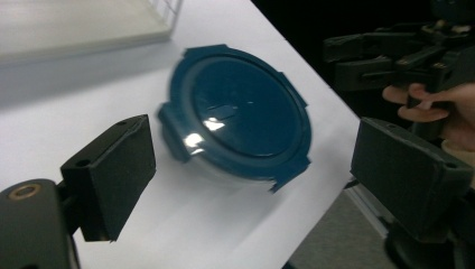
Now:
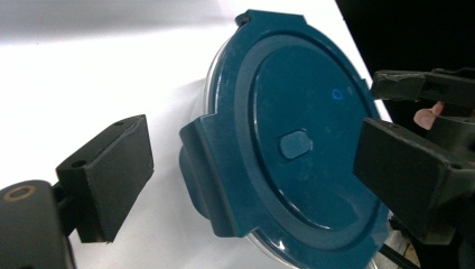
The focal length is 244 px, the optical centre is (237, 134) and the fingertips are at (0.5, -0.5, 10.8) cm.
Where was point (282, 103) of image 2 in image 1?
[213, 92]
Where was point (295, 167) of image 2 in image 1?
[225, 123]
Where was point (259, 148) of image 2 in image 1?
[199, 115]
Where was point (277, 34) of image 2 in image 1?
[206, 57]
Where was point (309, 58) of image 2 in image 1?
[230, 66]
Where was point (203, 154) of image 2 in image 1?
[166, 121]
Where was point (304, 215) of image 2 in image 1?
[235, 147]
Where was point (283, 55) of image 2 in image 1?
[212, 67]
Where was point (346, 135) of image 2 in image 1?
[265, 104]
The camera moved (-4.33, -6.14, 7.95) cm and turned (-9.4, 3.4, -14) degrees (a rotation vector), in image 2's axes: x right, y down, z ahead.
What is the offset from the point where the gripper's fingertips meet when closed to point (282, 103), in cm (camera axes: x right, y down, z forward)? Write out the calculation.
Same point in image 1: (213, 92)
Lens distortion: small
Corrected for the turn = (213, 92) rotated by (9.4, -3.4, 14) degrees = (213, 42)
Shift in x = 213 - 282 = -69 px
Pixels from centre = 213 - 237 = -24 px
Depth = (focal length × move right - pixels from centre × move ahead) / shift = (244 × (-4.33) - (-24) × 7.95) / (-69) = (-1056.52 - (-190.8)) / (-69) = -865.72 / (-69) = 12.5 cm
Right of the camera = (x - centre x) × depth / focal length = (282 - 237) × 12.5 / 244 = 2.3 cm
Down from the camera = (y - centre y) × depth / focal length = (103 - 134) × 12.5 / 244 = -1.6 cm
From the fingertips = (right, down, depth) - fingertips = (2.3, -1.6, 12.5) - (0.5, -0.5, 10.8) = (1.8, -1.1, 1.7) cm
Would the fingertips close on that exact spot? no
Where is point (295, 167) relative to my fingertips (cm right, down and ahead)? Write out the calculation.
Same point in image 1: (225, 123)
Lens distortion: small
Corrected for the turn = (225, 123) rotated by (9.4, -3.4, 14) degrees = (218, 78)
Shift in y = 78 - 167 = -89 px
Pixels from centre = 78 - 134 = -56 px
Depth = (focal length × move down - pixels from centre × move ahead) / shift = (244 × (-6.14) - (-56) × 7.95) / (-89) = (-1498.16 - (-445.2)) / (-89) = -1052.96 / (-89) = 11.8 cm
Right of the camera = (x - centre x) × depth / focal length = (295 - 237) × 11.8 / 244 = 2.8 cm
Down from the camera = (y - centre y) × depth / focal length = (167 - 134) × 11.8 / 244 = 1.6 cm
From the fingertips = (right, down, depth) - fingertips = (2.8, 1.6, 11.8) - (0.5, -0.5, 10.8) = (2.3, 2.1, 1.0) cm
Would the fingertips close on that exact spot? no
